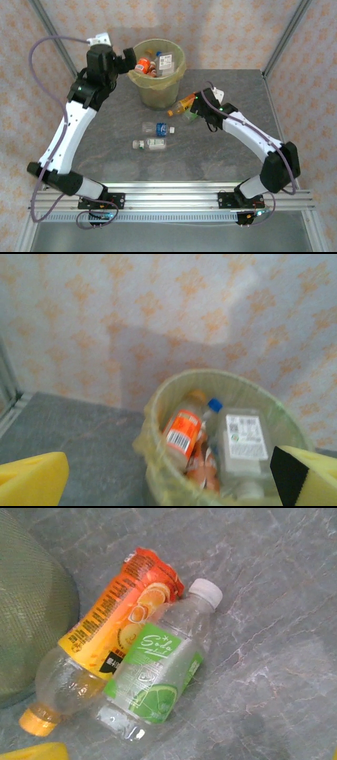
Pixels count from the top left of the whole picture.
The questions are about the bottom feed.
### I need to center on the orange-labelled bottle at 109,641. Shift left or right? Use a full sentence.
Relative to my fingers, the orange-labelled bottle at 109,641 is on my left.

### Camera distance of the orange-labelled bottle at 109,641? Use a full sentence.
From where the picture was taken, the orange-labelled bottle at 109,641 is about 24.1 cm away.

